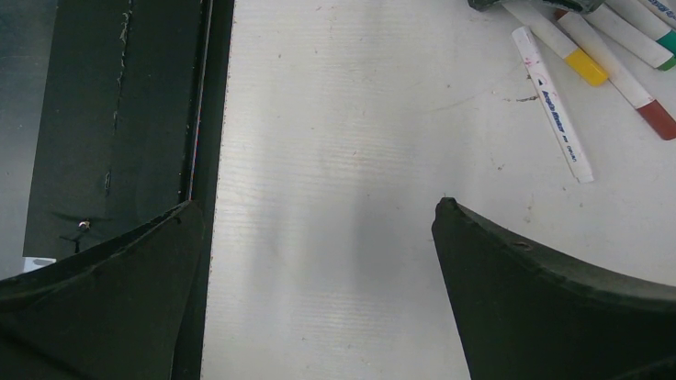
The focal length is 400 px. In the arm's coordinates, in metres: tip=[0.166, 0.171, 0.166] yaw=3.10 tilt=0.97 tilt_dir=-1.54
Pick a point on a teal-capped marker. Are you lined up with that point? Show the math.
Teal-capped marker: at (621, 1)
Where the gripper would land if lowered straight down: (338, 202)
Error right in the image ≈ 0.207 m
Error up in the image ≈ 0.146 m
Image right, in the arm's axes = (cos(yaw), sin(yaw)) = (cos(3.10), sin(3.10)) = (-0.999, 0.042)
Image up, in the arm's axes = (-sin(yaw), cos(yaw)) = (-0.042, -0.999)
Move = error right · image right + error up · image up = 0.207 · (-0.999, 0.042) + 0.146 · (-0.042, -0.999) = (-0.213, -0.137) m
Goal = tip + move = (0.166, 0.171) + (-0.213, -0.137) = (-0.047, 0.034) m
Length of the move = √((-0.213)² + (-0.137)²) = 0.253 m
Lined up (within 0.02 m)? 0.253 ≥ 0.02, so no
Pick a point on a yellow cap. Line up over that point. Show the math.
Yellow cap: at (580, 62)
Where the gripper would land if lowered straight down: (338, 202)
Error right in the image ≈ 0.179 m
Error up in the image ≈ 0.103 m
Image right, in the arm's axes = (cos(yaw), sin(yaw)) = (cos(3.10), sin(3.10)) = (-0.999, 0.042)
Image up, in the arm's axes = (-sin(yaw), cos(yaw)) = (-0.042, -0.999)
Move = error right · image right + error up · image up = 0.179 · (-0.999, 0.042) + 0.103 · (-0.042, -0.999) = (-0.183, -0.095) m
Goal = tip + move = (0.166, 0.171) + (-0.183, -0.095) = (-0.017, 0.076) m
Length of the move = √((-0.183)² + (-0.095)²) = 0.206 m
Lined up before the move (within 0.02 m)? 0.206 ≥ 0.02, so no
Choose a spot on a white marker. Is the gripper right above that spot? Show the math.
White marker: at (523, 38)
Where the gripper would land if lowered straight down: (338, 202)
Error right in the image ≈ 0.141 m
Error up in the image ≈ 0.124 m
Image right, in the arm's axes = (cos(yaw), sin(yaw)) = (cos(3.10), sin(3.10)) = (-0.999, 0.042)
Image up, in the arm's axes = (-sin(yaw), cos(yaw)) = (-0.042, -0.999)
Move = error right · image right + error up · image up = 0.141 · (-0.999, 0.042) + 0.124 · (-0.042, -0.999) = (-0.146, -0.118) m
Goal = tip + move = (0.166, 0.171) + (-0.146, -0.118) = (0.020, 0.053) m
Length of the move = √((-0.146)² + (-0.118)²) = 0.188 m
Lined up (within 0.02 m)? 0.188 ≥ 0.02, so no
